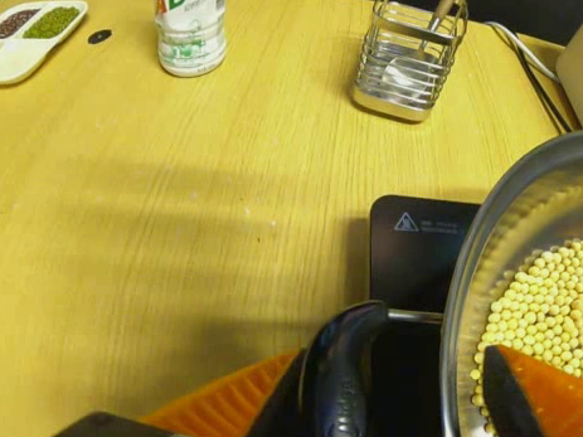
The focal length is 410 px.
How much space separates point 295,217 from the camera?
0.275 meters

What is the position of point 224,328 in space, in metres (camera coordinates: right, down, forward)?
(-0.042, 0.074, 0.233)

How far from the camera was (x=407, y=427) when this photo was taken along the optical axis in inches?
6.09

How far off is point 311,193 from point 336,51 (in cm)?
20.6

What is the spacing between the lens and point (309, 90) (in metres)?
0.349

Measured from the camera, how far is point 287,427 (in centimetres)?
10.3

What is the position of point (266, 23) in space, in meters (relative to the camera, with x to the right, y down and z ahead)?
(-0.040, -0.247, 0.410)

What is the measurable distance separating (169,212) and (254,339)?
11.3 centimetres

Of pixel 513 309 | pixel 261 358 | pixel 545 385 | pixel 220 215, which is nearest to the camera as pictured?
pixel 545 385

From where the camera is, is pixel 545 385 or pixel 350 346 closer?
pixel 545 385

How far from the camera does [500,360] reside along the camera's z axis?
0.117m

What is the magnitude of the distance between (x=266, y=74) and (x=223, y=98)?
0.174 ft

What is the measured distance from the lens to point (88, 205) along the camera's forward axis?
0.274 metres

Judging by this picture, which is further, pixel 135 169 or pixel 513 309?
pixel 135 169

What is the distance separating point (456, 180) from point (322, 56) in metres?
0.202

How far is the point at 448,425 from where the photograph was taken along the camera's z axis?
92mm

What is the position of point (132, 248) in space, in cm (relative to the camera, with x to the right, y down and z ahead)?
(-10.9, 2.5, 25.9)

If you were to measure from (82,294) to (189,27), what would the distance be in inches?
9.82

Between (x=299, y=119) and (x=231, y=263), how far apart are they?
152 millimetres

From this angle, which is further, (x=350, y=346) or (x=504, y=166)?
(x=504, y=166)

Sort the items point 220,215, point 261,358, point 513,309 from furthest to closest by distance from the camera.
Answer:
point 220,215, point 261,358, point 513,309

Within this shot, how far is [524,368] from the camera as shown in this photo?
10.7cm

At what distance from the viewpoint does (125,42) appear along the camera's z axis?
0.384m
